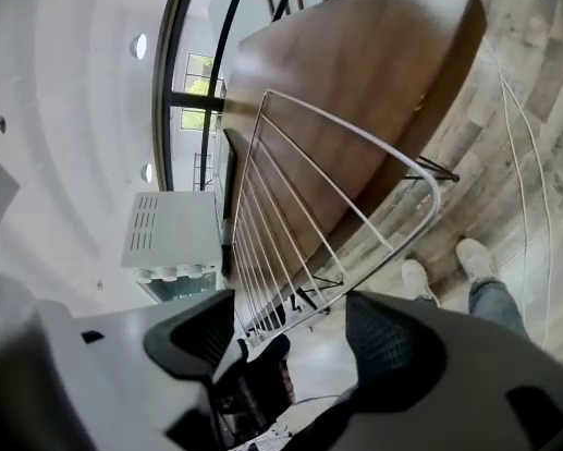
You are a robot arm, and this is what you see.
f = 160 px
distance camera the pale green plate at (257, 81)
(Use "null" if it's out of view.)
null
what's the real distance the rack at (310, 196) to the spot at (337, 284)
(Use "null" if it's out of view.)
1.079 m
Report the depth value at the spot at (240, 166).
0.276 m
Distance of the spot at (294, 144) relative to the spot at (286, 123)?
0.026 m
